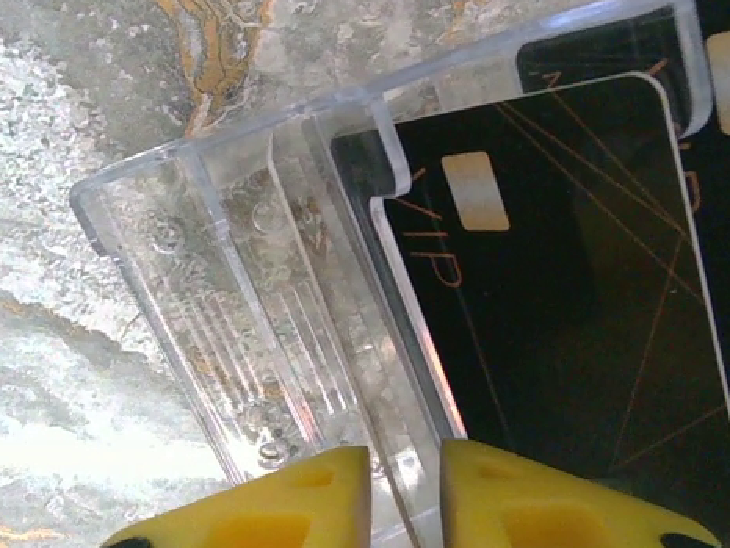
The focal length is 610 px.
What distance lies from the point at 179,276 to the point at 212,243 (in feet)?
0.04

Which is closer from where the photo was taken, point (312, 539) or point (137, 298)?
point (312, 539)

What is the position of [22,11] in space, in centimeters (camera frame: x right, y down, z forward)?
(-7.0, -5.4, 12.6)

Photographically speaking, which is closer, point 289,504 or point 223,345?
point 289,504

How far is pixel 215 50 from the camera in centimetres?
13.3

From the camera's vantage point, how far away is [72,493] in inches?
6.18

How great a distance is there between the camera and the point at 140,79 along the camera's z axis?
5.22 inches

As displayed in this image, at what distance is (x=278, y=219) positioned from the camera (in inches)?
5.74

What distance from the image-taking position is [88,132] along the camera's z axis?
134 millimetres

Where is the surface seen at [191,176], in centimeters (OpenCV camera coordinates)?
(-3.9, -2.2, 14.0)

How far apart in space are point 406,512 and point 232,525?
10.9 centimetres

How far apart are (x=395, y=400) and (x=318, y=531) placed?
9.6cm

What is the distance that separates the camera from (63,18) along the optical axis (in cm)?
12.7

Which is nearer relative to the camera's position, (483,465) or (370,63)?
(483,465)

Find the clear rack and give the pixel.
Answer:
[234,287]

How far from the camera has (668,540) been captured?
0.06m

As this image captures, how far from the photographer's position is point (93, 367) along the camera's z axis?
149mm
